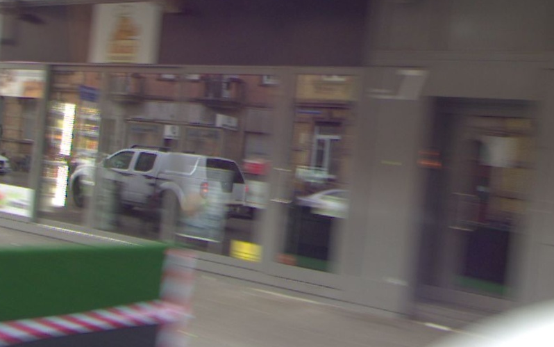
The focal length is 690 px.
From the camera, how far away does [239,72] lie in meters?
8.32

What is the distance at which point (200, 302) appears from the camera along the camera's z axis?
7.12 metres

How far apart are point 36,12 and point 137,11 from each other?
2.16 m

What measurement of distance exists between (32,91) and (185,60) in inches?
121

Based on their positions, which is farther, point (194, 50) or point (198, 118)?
point (198, 118)

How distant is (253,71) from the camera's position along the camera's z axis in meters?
8.20

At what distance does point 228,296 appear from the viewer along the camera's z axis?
24.8 ft

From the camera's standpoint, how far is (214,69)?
8.55m

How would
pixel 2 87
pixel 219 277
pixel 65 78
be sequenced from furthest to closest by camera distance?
pixel 65 78
pixel 2 87
pixel 219 277

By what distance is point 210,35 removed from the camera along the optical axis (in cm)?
858

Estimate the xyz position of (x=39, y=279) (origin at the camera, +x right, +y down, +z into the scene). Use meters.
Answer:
(-2.59, 1.12, 7.68)

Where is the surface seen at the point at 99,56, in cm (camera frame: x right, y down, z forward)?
(-245, -154, 978)

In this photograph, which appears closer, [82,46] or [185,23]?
[185,23]

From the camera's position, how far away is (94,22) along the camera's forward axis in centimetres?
998

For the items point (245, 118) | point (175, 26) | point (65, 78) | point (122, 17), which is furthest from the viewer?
point (245, 118)

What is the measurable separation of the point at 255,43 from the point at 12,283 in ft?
12.1

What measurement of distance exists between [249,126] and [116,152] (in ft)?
16.7

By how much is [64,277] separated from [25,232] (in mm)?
2991

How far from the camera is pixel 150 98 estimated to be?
13.8 m

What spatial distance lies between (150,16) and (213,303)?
4.04m

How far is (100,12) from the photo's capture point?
981 centimetres

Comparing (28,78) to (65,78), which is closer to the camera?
(28,78)

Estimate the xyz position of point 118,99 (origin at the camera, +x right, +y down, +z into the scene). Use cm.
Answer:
(-222, -98, 986)
